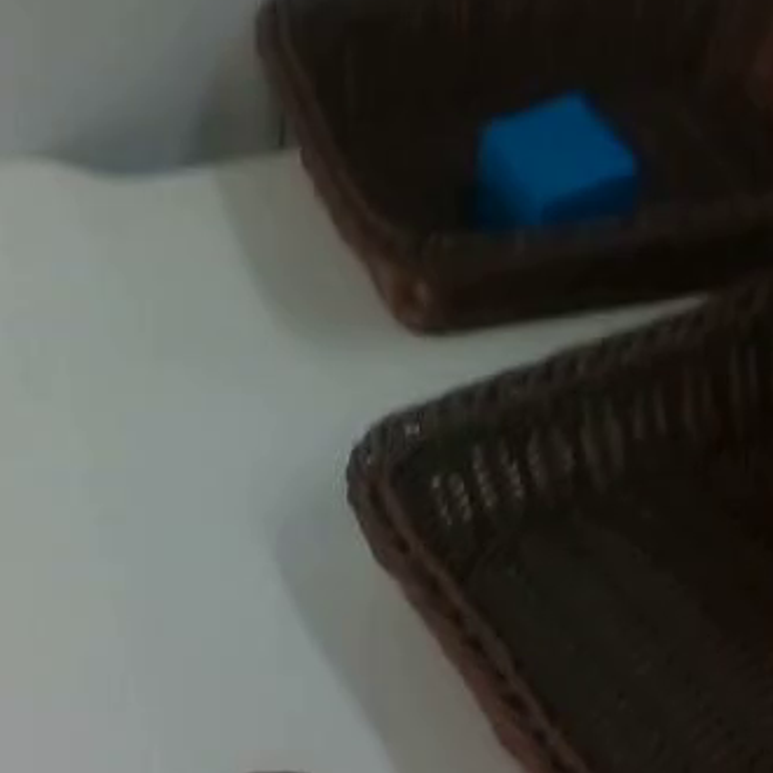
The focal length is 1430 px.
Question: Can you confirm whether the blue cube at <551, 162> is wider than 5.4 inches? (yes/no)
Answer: No

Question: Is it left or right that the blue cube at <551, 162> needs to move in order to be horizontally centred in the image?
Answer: Left

